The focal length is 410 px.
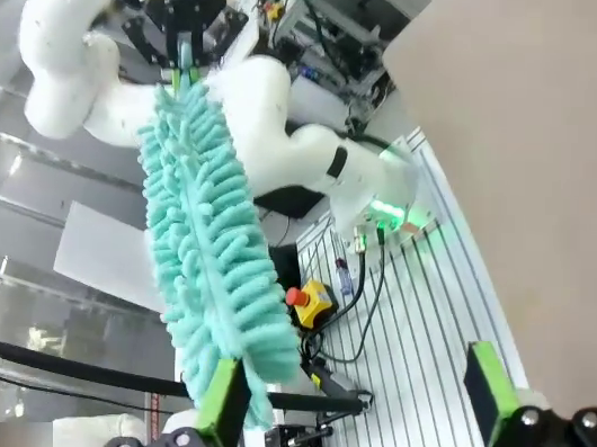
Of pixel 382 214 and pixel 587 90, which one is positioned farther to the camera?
pixel 382 214

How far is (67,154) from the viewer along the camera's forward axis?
314.4cm

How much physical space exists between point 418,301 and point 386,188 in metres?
0.202

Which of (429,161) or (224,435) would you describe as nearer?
(224,435)

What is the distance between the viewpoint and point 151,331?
9.677ft

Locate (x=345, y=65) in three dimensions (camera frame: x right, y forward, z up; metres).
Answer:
(0.244, 2.042, 0.831)

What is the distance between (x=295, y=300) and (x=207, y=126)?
61.8cm

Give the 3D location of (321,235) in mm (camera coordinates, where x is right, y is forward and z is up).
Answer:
(55, 973, -29)

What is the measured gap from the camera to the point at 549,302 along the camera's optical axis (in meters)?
0.347

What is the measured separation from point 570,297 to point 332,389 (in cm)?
48.4

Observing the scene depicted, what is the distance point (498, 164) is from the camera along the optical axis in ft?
1.475

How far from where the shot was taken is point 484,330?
1.690 ft

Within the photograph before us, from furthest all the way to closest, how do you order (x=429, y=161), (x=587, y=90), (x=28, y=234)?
(x=28, y=234) → (x=429, y=161) → (x=587, y=90)

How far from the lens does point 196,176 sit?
23.8 centimetres

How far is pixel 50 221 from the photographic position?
2871 mm

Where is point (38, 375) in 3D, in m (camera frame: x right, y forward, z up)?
(-1.708, 2.178, -0.974)

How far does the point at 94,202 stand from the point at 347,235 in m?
3.035

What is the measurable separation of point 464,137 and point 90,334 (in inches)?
115.14

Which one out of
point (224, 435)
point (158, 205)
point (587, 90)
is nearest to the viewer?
point (224, 435)

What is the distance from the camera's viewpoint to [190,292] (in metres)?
0.207

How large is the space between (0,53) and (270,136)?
3828 millimetres

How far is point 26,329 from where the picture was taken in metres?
2.397

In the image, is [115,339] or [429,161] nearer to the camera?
[429,161]
